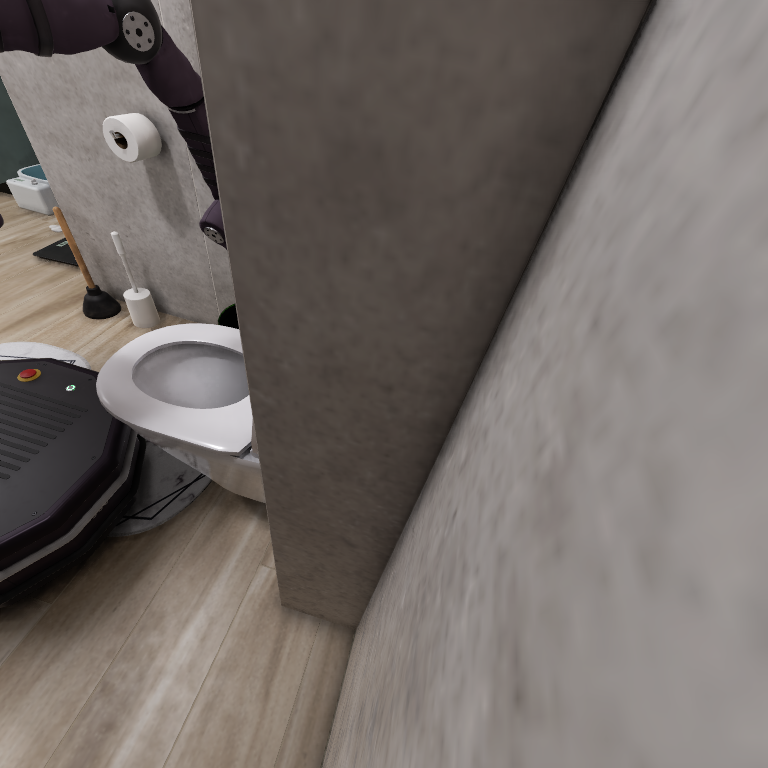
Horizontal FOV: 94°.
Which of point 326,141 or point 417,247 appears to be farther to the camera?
point 417,247

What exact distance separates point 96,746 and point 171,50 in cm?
123.4

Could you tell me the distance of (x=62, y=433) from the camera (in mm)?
839

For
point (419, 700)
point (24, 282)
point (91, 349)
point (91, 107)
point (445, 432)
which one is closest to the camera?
point (419, 700)

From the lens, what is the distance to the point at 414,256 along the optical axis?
0.219 m

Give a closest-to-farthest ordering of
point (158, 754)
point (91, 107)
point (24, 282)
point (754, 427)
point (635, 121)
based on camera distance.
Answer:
point (754, 427) → point (635, 121) → point (158, 754) → point (91, 107) → point (24, 282)

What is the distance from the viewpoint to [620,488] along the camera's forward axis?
7.7 cm

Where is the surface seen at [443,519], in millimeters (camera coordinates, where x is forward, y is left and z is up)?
(245, -41, -93)

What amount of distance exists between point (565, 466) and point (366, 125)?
18.4 cm

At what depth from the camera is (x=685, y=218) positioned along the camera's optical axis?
0.081 metres

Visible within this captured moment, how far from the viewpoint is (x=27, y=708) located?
69.7 cm

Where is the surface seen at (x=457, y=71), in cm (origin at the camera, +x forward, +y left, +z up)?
(15.9, -3.3, 14.0)

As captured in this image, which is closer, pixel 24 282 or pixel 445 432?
pixel 445 432

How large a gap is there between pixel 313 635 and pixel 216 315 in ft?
4.116

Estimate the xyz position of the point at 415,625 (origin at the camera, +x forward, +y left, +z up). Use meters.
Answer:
(0.238, -0.021, -0.161)

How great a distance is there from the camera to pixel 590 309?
0.115 metres

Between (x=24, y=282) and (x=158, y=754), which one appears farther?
(x=24, y=282)

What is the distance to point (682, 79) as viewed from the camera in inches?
3.91

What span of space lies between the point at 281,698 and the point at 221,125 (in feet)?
3.303

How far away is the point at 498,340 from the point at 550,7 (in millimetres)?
152

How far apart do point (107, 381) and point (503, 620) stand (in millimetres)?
929

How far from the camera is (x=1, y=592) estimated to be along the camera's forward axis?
2.405 ft

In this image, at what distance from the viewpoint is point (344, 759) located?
15.87 inches
